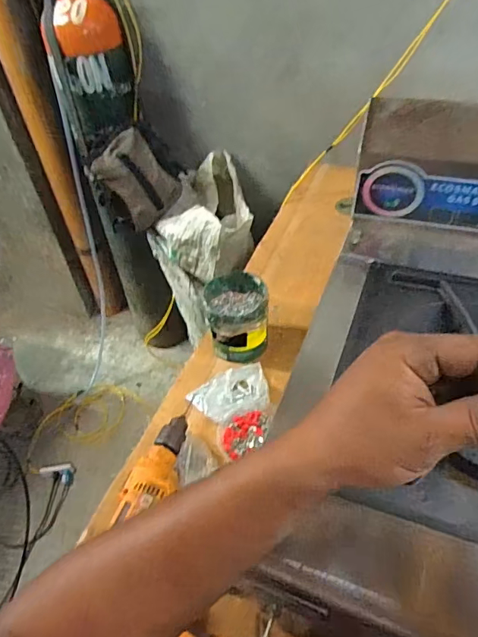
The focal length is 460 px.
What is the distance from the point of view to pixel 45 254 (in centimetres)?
193.5

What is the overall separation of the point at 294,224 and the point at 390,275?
2.188 feet

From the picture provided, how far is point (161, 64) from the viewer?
4.360 ft

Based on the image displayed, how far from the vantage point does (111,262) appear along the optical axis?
177.9 cm

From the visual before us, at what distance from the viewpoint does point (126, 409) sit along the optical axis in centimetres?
180.6

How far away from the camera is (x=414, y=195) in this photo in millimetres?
555

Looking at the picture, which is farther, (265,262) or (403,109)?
(265,262)

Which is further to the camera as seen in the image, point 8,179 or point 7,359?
point 8,179

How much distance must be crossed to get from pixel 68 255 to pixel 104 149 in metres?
0.730

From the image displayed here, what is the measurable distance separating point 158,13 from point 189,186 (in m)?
0.474

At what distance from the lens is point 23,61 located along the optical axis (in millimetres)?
1419

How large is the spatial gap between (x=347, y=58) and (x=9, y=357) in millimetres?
1299

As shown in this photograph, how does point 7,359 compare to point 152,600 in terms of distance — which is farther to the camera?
point 7,359

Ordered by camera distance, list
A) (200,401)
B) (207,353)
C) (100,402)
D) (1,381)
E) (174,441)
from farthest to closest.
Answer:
1. (100,402)
2. (1,381)
3. (207,353)
4. (200,401)
5. (174,441)

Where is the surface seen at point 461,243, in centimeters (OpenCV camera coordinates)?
(28.1, -9.5, 58.2)

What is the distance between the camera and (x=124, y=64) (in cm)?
125.5

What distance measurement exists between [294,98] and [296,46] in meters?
0.124

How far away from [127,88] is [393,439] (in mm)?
1331

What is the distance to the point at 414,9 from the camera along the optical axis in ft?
3.381

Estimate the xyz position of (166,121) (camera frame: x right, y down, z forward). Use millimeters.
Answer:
(-223, -605, 1420)

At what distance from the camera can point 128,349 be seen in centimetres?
202.7

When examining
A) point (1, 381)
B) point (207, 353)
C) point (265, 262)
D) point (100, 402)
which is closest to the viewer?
point (207, 353)

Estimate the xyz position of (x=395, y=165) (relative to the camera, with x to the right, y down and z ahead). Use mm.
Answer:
(184, -180, 542)
